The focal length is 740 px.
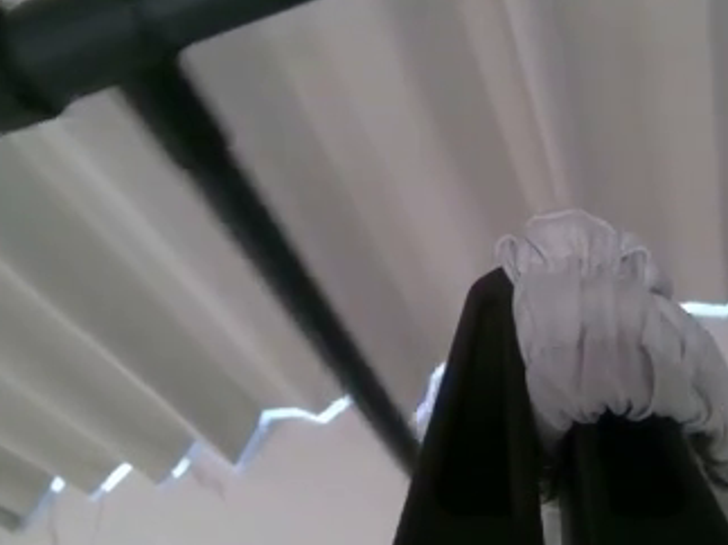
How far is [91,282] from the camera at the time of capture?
1.25 meters

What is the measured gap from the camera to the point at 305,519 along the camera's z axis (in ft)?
4.60

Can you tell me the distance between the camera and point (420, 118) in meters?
1.04

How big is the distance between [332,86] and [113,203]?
0.38 m

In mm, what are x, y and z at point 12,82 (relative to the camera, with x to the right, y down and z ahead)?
(-110, -60, 251)

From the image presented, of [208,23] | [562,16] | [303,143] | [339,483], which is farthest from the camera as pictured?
[339,483]

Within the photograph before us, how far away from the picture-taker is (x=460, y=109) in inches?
40.44

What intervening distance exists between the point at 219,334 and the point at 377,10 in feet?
2.25

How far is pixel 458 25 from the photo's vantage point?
938 millimetres

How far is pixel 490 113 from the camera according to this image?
1.04 m

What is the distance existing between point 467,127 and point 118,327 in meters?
0.69

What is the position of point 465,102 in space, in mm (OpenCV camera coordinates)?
(146, -238, 1021)

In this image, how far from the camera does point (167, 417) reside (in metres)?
1.50

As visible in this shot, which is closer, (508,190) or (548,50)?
(548,50)

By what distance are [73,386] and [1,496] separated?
0.42 meters

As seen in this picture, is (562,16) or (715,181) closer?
(562,16)

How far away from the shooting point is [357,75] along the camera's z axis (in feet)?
3.25

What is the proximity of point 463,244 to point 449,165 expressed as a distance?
172mm

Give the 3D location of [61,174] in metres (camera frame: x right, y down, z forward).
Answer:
(-0.419, -0.137, 1.106)

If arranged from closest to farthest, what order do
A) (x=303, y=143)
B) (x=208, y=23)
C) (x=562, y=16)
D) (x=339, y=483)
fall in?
(x=208, y=23) → (x=562, y=16) → (x=303, y=143) → (x=339, y=483)

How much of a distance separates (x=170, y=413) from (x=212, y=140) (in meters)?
1.22

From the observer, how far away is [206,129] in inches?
11.13

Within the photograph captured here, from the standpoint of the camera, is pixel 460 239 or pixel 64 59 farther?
pixel 460 239
